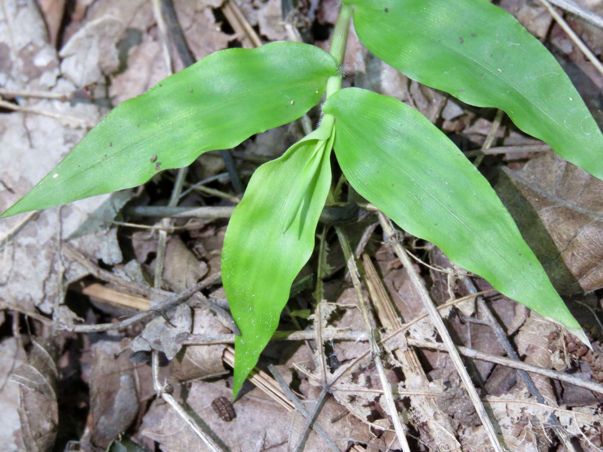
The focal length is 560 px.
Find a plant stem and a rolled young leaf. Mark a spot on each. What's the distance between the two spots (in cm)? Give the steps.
Plant stem: pixel (339, 47), depth: about 12.1 cm
Rolled young leaf: pixel (272, 240), depth: about 10.9 cm
Difference in the image plane: about 4.3 cm
Depth difference = 12.1 - 10.9 = 1.2 cm
Straight-line distance = sqrt(difference in the image plane^2 + depth difference^2) = sqrt(4.3^2 + 1.2^2) = 4.5 cm
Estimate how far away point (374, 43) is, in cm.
11.5
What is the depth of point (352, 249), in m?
0.130
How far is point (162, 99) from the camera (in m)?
0.109
